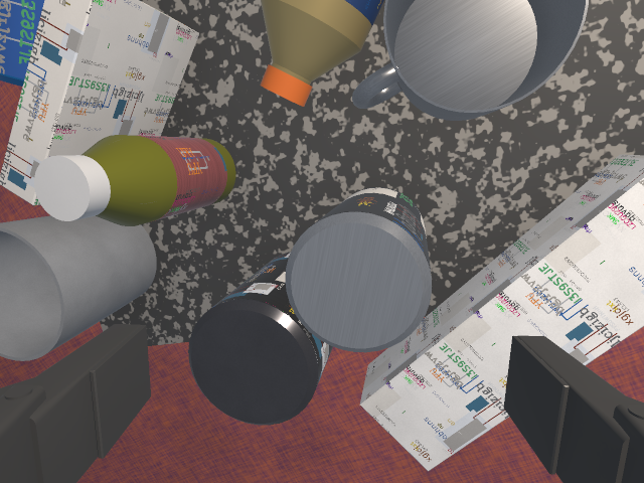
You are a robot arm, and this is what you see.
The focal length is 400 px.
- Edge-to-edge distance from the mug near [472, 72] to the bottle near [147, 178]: 103 mm
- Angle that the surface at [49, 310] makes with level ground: 88 deg
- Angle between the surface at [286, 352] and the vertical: 90 deg
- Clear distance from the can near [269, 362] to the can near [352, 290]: 8 mm
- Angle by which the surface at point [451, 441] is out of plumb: 90 deg
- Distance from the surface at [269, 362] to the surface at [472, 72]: 212 mm
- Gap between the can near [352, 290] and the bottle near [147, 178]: 82 mm
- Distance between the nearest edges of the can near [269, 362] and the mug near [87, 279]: 88 mm
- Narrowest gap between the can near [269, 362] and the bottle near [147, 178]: 60 mm
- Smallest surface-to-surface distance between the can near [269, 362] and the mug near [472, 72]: 107 mm
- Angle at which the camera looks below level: 72 deg
